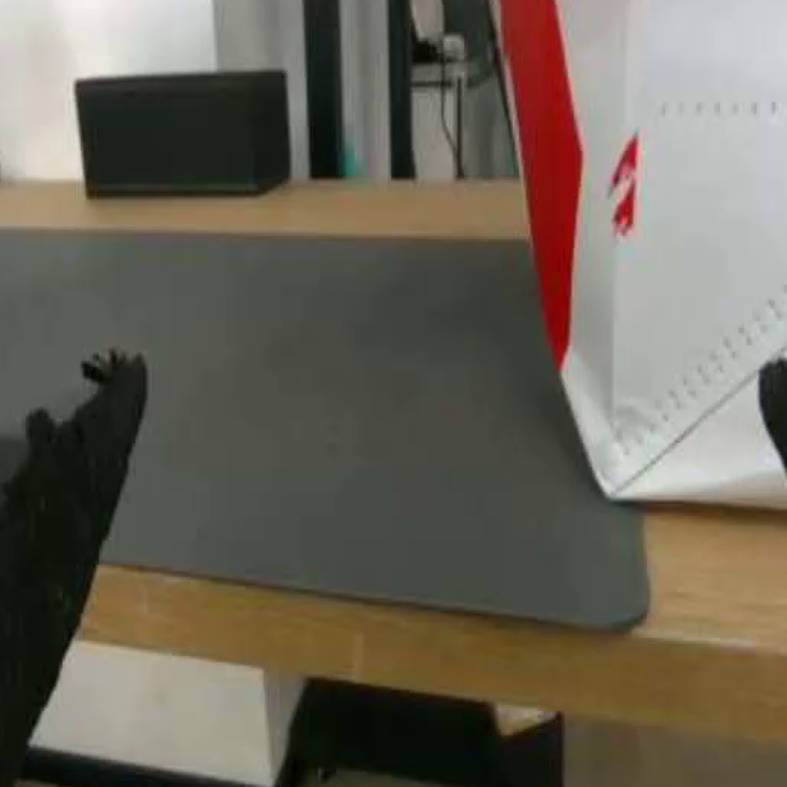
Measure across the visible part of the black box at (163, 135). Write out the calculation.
Real size ≈ 22.4 cm
Edge pixels: (82, 139), (288, 131)
Apparent size = sqrt((288 - 82)^2 + (139 - 131)^2) = 206 px
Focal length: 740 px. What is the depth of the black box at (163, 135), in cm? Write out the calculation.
Depth = focal length * real size / apparent size = 740 * 22.4 / 206 = 80.5 cm
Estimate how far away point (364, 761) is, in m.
1.270
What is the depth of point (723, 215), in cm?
22.2
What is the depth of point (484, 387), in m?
0.350
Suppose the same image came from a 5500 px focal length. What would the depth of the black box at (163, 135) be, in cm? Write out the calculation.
Depth = focal length * real size / apparent size = 5500 * 22.4 / 206 = 598.1 cm
